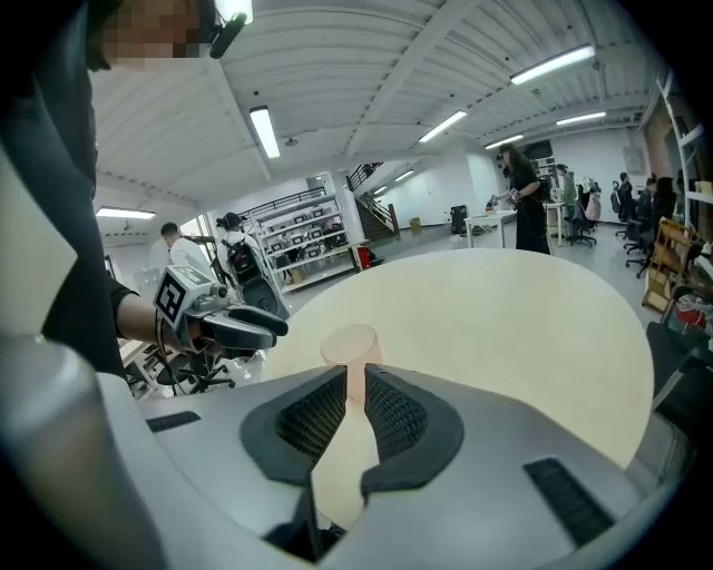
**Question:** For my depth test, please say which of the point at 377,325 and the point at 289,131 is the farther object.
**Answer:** the point at 289,131

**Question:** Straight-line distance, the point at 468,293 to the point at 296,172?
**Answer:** 4.45 meters

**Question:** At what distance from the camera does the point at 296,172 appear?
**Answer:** 3.57 meters

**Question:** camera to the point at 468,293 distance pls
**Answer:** 0.42 meters

